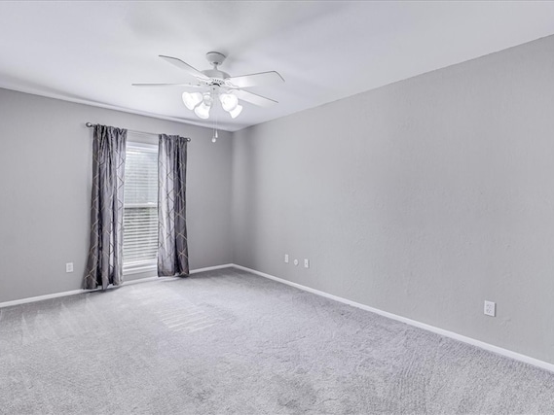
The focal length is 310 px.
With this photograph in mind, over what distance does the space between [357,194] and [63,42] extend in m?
3.06

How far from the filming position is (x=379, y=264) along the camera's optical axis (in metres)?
3.33

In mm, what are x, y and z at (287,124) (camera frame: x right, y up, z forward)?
(161, 1207, 4470)

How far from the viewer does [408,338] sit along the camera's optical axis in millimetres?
2737

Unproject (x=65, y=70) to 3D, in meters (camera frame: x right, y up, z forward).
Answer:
(-2.02, 1.32, 3.00)

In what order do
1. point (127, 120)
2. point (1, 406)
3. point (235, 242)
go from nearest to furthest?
point (1, 406) < point (127, 120) < point (235, 242)

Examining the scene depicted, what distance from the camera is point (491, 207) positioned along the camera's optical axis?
2.51 meters

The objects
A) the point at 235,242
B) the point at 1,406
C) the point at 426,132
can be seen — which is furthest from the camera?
the point at 235,242

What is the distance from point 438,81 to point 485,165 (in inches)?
35.9

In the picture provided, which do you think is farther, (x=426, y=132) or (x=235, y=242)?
(x=235, y=242)

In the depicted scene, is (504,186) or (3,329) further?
(3,329)

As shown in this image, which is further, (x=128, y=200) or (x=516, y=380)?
(x=128, y=200)

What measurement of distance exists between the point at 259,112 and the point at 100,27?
2317 mm

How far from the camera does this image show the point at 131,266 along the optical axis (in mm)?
4596

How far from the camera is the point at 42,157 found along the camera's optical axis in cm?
379

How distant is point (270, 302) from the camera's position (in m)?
3.71

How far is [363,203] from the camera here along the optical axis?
11.5ft

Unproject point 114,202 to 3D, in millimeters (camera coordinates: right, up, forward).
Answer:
(-2195, 66, 4219)

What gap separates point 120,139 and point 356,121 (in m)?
3.18

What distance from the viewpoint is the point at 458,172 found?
2712mm

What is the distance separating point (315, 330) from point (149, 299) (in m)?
2.15

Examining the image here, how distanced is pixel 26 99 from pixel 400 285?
4.71 meters

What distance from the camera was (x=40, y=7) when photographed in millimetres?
2004
